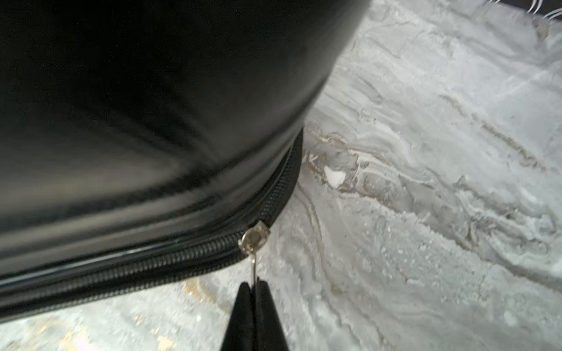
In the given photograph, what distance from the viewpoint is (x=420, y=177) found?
245 millimetres

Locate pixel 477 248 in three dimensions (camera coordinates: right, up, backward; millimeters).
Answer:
(177, -61, -235)

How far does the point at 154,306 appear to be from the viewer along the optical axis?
0.555 feet

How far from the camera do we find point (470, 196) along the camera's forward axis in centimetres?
24.9

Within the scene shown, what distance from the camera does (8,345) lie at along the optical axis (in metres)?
0.14

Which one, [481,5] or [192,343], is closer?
[192,343]

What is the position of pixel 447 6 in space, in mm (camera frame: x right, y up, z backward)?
(224, 215, -331)

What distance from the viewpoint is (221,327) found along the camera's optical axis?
17.5 cm

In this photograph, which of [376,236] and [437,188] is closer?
[376,236]

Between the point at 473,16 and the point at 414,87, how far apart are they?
0.539 feet

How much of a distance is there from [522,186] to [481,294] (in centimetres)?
11.9

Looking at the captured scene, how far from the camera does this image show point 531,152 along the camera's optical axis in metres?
0.28

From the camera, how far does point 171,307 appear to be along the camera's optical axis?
17.1 centimetres

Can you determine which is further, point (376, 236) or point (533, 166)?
point (533, 166)

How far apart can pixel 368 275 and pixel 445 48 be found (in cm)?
27.9

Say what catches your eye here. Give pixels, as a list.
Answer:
- black zip track (113,272)
- silver slider (254,239)

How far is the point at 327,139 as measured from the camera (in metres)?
0.24

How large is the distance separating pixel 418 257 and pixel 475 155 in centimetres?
12.8
